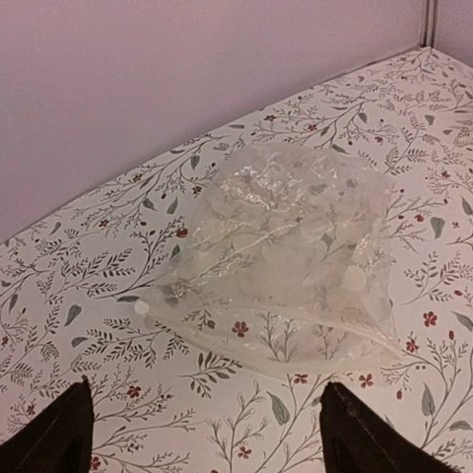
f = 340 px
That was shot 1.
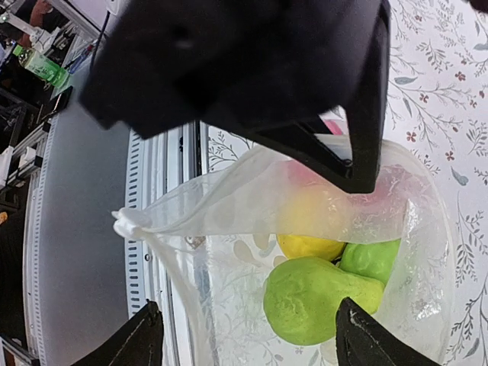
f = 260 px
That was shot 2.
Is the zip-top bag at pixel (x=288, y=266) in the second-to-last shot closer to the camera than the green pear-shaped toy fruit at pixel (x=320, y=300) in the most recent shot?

No.

